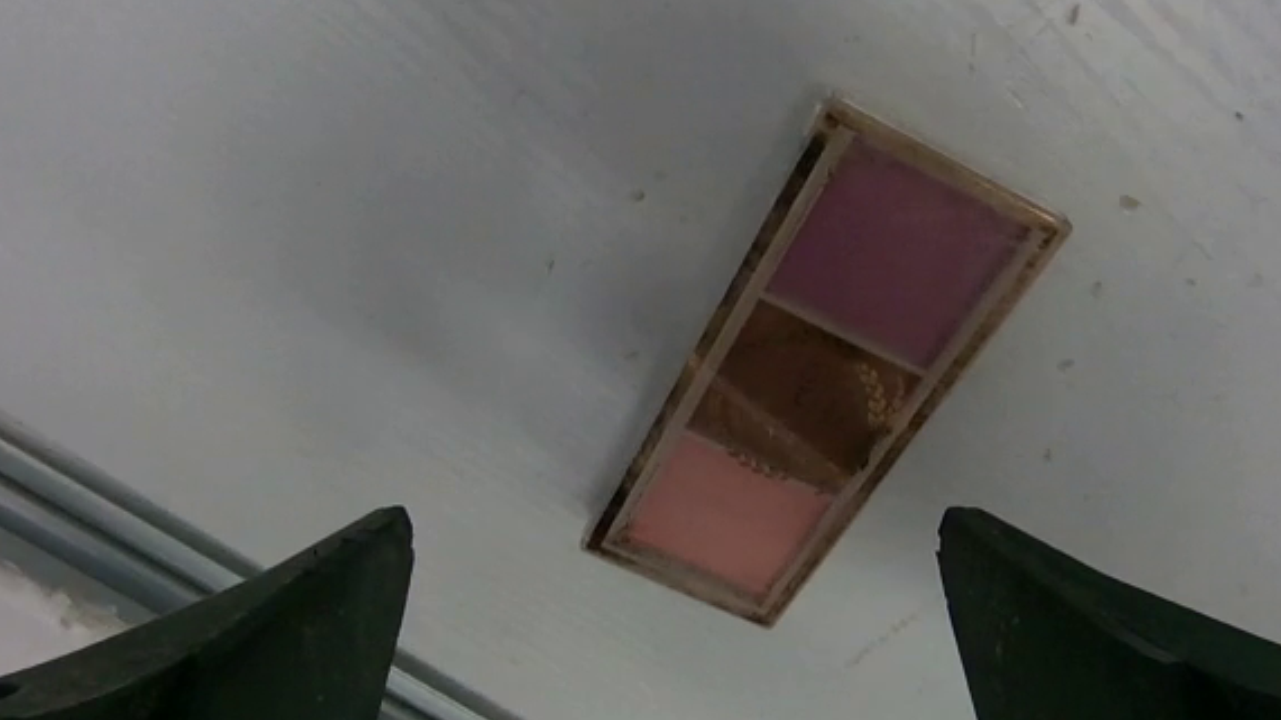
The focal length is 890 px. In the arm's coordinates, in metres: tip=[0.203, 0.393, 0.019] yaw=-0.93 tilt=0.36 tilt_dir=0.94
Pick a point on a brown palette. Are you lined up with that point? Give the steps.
Brown palette: pixel (891, 256)
Going straight down, the gripper lands at: (687, 436)
Error right in the picture ≈ 0.036 m
Error up in the picture ≈ 0.038 m
Picture right, in the arm's axes = (cos(yaw), sin(yaw)) = (cos(-0.93), sin(-0.93)) = (0.598, -0.802)
Picture up, in the arm's axes = (-sin(yaw), cos(yaw)) = (0.802, 0.598)
Move = error right × picture right + error up × picture up = 0.036 × (0.598, -0.802) + 0.038 × (0.802, 0.598) = (0.052, -0.006) m
New position = tip + move = (0.203, 0.393) + (0.052, -0.006) = (0.255, 0.387) m
Length of the move = √(0.052² + (-0.006)²) = 0.052 m
Lined up (within 0.02 m)? 0.052 ≥ 0.02, so no
